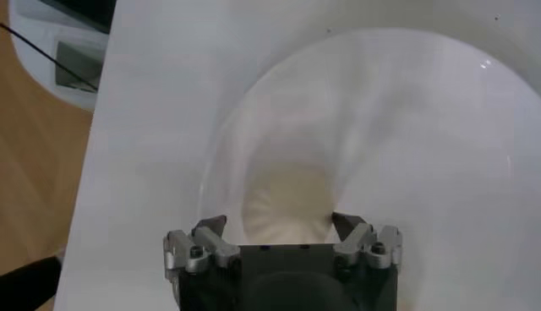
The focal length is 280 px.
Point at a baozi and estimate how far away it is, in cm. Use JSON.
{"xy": [286, 203], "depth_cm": 24.8}
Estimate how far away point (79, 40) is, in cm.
77.5
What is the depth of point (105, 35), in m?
0.763
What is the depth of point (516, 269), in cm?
24.4
